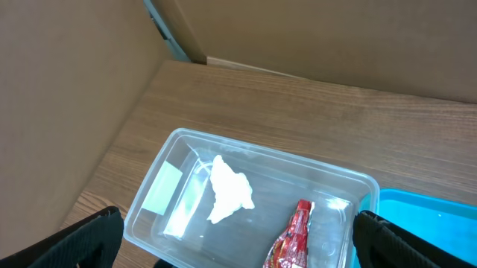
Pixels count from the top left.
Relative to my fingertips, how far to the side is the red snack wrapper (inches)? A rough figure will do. 3 inches to the right.
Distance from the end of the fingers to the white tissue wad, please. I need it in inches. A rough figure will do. 12 inches.
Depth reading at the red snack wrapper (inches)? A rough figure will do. 14 inches.
